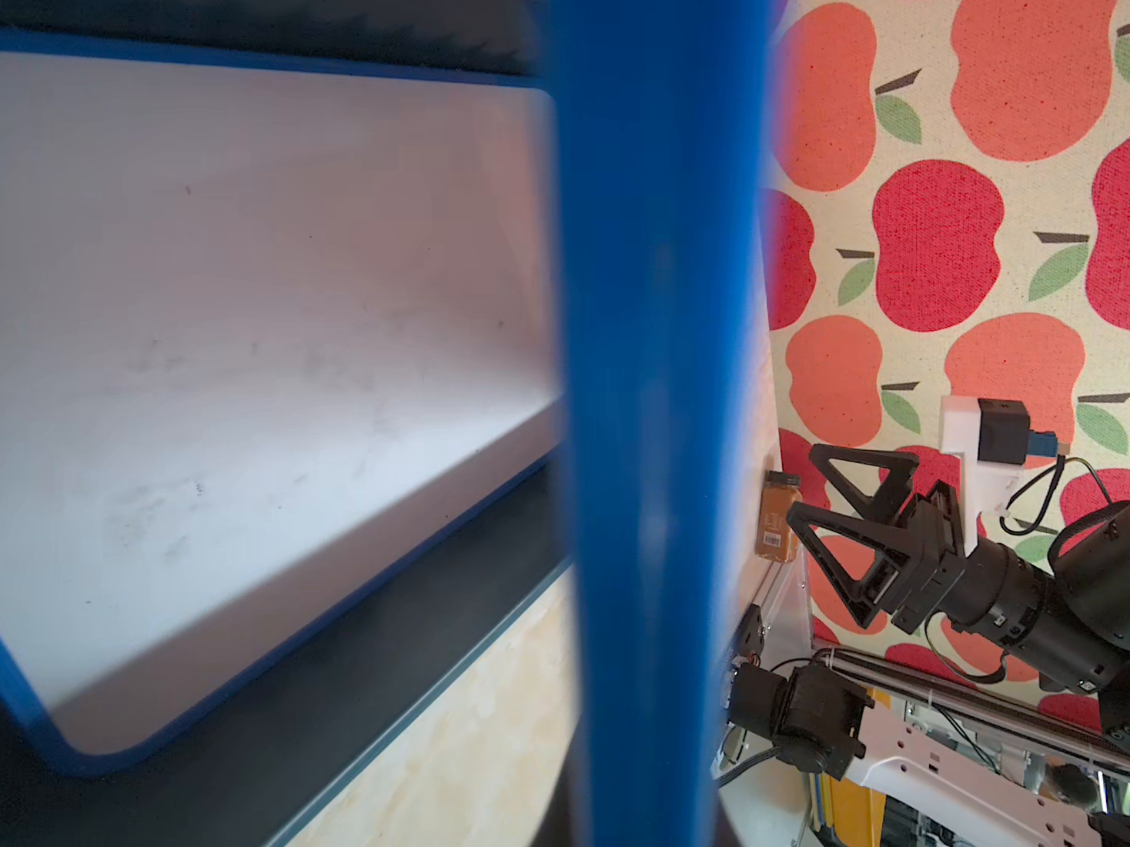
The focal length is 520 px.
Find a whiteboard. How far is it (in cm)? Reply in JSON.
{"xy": [232, 375], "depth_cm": 18.8}
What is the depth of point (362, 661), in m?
0.206
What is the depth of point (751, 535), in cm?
65.8
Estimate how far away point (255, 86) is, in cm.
18.8
